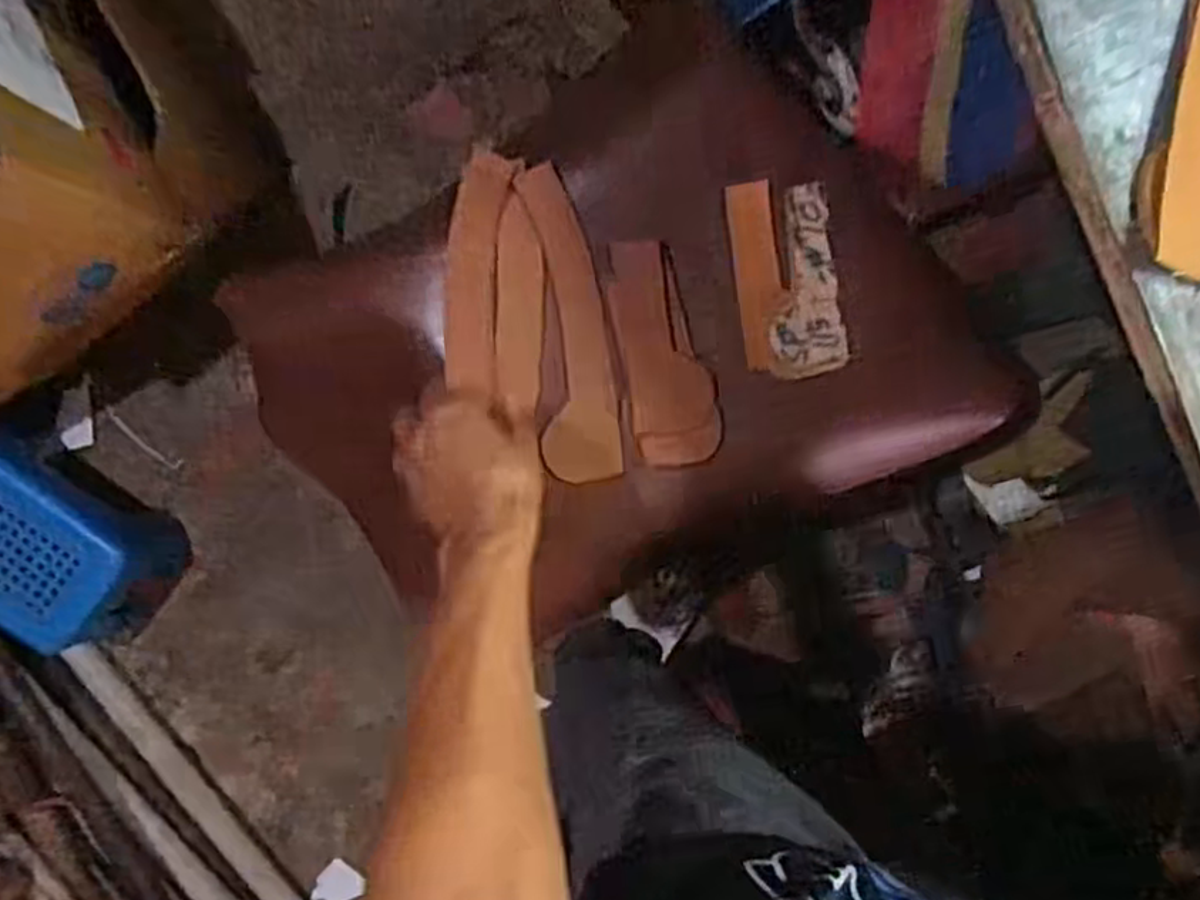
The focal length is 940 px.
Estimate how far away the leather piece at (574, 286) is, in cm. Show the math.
Endpoints: (548, 162), (580, 483)
Actual span ≈ 22.3 cm
Span in the image = sqrt((580 - 548)^2 + (483 - 162)^2) = 323 px
Depth = focal length * actual span / span in the image = 940 * 22.3 / 323 = 64.9 cm
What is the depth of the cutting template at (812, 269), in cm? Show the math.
Endpoints: (787, 187), (815, 377)
Actual span ≈ 13.4 cm
Span in the image = sqrt((815 - 787)^2 + (377 - 187)^2) = 192 px
Depth = focal length * actual span / span in the image = 940 * 13.4 / 192 = 65.6 cm
